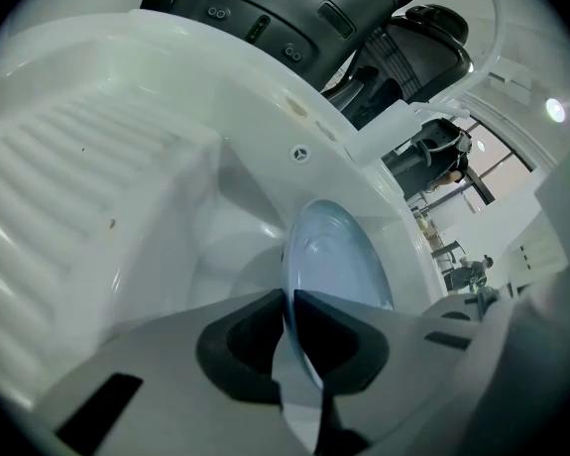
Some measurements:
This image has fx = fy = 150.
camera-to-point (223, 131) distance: 5.7 inches.
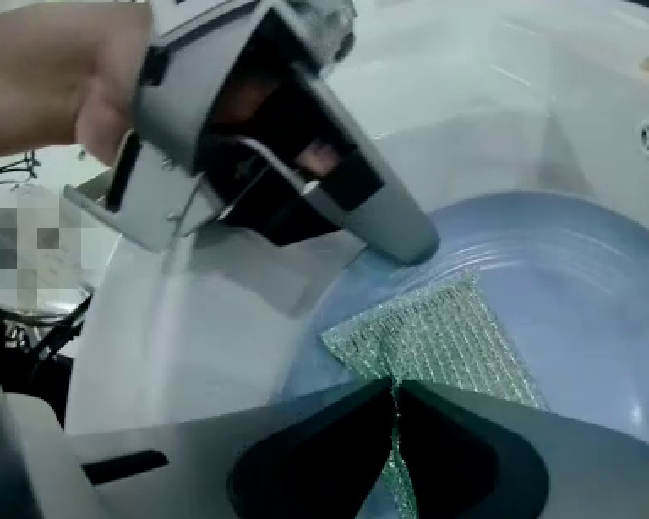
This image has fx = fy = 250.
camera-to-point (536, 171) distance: 7.1 inches.
